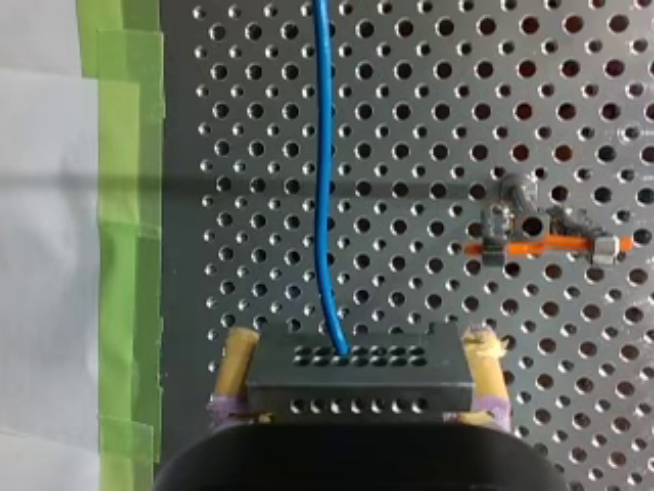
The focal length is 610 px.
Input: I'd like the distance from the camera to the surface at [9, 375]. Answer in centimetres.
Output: approximately 41.8 cm
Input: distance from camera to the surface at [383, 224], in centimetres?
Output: approximately 33.0 cm
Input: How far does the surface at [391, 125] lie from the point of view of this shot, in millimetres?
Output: approximately 320 mm
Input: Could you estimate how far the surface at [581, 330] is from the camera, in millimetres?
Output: approximately 314 mm
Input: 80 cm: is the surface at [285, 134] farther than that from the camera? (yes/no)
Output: no
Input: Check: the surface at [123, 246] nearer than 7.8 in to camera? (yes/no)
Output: no
